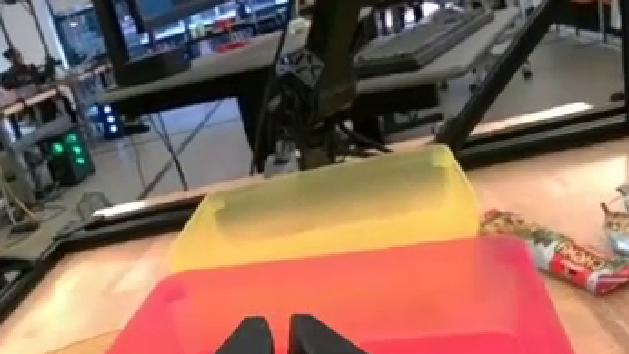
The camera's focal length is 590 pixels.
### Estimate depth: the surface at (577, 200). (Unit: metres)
Around 0.602 m

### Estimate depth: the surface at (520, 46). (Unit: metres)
Around 0.713 m

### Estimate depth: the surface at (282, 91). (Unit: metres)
Around 0.693 m

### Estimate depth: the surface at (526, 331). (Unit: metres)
Around 0.364 m

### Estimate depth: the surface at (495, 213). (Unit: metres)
Around 0.537 m

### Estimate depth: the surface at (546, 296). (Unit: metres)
Around 0.326 m

